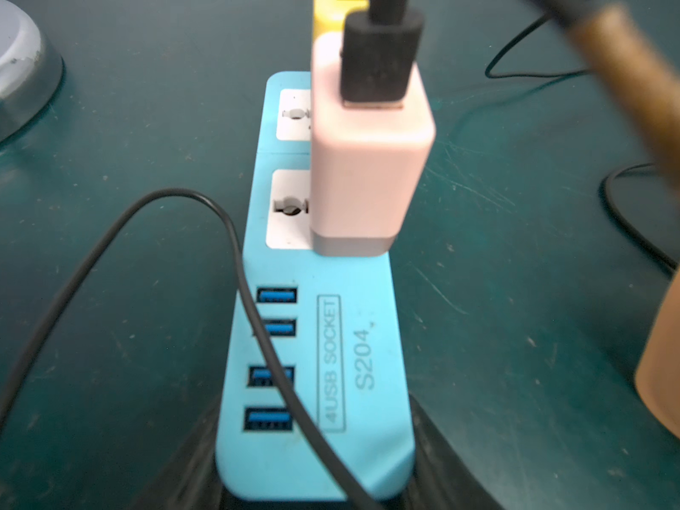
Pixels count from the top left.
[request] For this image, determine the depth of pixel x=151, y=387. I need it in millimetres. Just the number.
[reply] 93
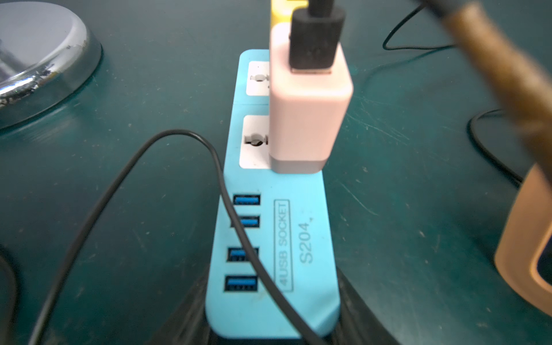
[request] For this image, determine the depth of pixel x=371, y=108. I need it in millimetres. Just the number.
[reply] 151
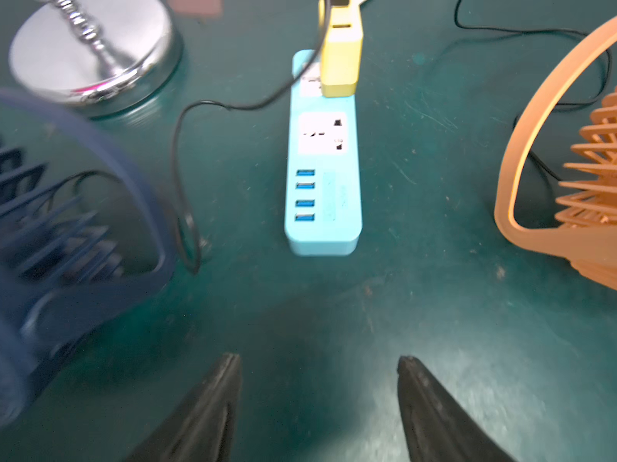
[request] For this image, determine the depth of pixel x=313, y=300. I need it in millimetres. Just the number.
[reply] 175
